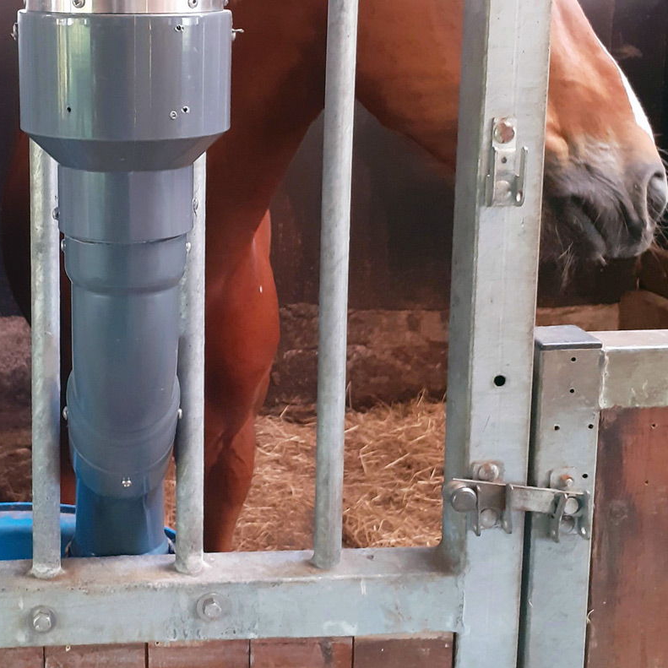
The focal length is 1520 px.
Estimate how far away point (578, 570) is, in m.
1.437
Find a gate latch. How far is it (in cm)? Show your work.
Location: (520, 498)
Endpoints: (443, 491), (589, 509)
Size in pixels = sqrt((589 - 443)^2 + (509 - 491)^2) = 147 px
Physical size: about 13.7 cm
Depth = focal length * physical size / size in pixels = 1520 * 13.7 / 147 = 141.7 cm
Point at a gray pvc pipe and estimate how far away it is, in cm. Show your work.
Location: (124, 350)
Endpoints: (121, 551), (128, 175)
Size in pixels = sqrt((128 - 121)^2 + (551 - 175)^2) = 376 px
Physical size: about 33.8 cm
Depth = focal length * physical size / size in pixels = 1520 * 33.8 / 376 = 136.6 cm
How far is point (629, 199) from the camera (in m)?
2.359
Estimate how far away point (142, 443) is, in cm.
142.2
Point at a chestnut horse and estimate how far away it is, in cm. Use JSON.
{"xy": [390, 88], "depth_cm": 245.1}
